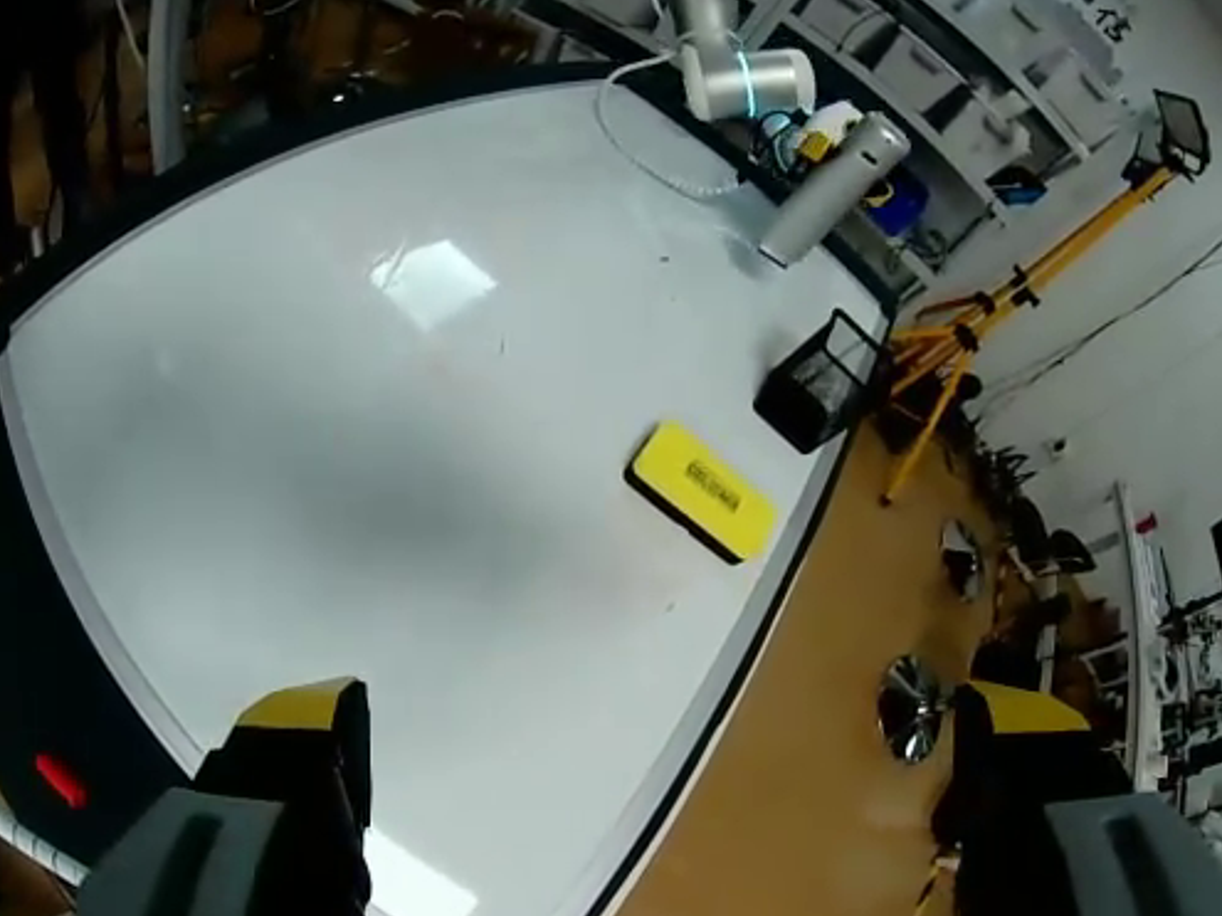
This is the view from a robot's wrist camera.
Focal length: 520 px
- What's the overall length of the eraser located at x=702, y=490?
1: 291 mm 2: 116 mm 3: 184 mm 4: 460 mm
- 2: 116 mm
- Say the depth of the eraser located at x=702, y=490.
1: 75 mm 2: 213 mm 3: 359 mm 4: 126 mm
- 3: 359 mm
